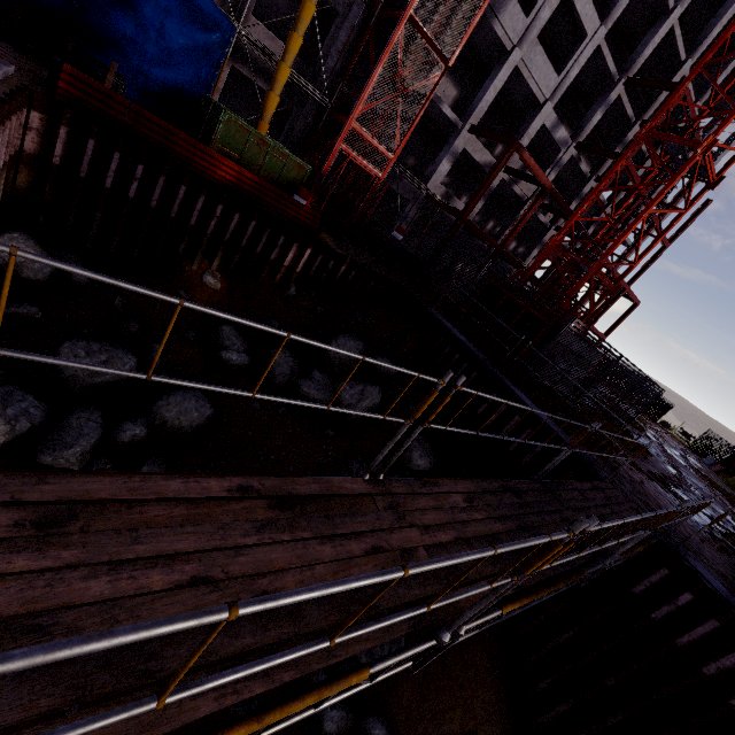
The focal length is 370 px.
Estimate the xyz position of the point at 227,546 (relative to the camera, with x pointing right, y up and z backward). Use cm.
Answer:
(-89, -114, -234)

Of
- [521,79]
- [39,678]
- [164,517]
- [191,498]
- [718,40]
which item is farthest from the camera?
[521,79]

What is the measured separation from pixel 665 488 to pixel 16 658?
1682 cm

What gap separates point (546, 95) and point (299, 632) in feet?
91.1

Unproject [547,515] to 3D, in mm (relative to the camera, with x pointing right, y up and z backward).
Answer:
(2642, -2169, -5402)

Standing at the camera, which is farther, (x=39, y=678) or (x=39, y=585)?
(x=39, y=585)

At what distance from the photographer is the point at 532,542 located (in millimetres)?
1920

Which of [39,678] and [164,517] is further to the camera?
[164,517]

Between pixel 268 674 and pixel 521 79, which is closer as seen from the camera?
pixel 268 674

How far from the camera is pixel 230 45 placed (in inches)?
558

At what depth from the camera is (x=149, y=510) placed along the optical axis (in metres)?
2.26

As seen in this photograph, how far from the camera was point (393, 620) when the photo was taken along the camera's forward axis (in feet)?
5.53

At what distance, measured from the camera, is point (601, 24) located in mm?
19812

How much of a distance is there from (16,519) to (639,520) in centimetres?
995

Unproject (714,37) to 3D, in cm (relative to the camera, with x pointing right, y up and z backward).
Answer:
(2440, 2319, -2581)

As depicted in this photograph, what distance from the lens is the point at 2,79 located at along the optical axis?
7156mm

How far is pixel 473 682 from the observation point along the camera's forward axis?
29.0ft

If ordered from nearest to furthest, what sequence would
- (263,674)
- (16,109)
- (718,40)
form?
1. (263,674)
2. (16,109)
3. (718,40)

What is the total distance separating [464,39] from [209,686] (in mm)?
20243

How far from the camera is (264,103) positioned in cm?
1328

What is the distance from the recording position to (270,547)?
2.48 metres

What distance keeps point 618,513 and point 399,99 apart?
16.5 m

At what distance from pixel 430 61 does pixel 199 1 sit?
941cm
